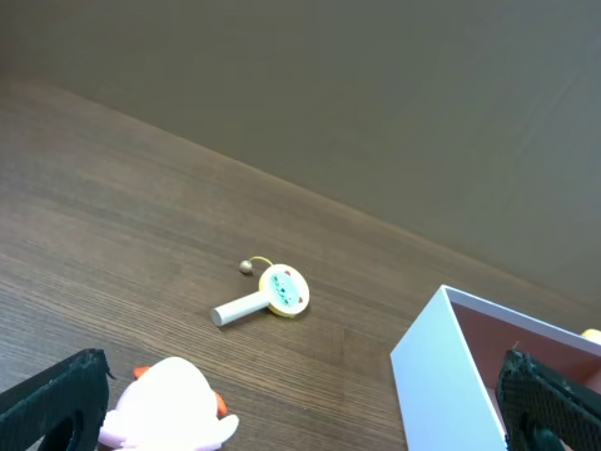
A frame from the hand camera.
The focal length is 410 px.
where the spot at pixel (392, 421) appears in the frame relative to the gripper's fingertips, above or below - below
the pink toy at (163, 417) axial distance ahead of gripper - 7.2cm
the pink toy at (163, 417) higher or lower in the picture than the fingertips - lower
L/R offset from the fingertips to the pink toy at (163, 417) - left by 7.2cm
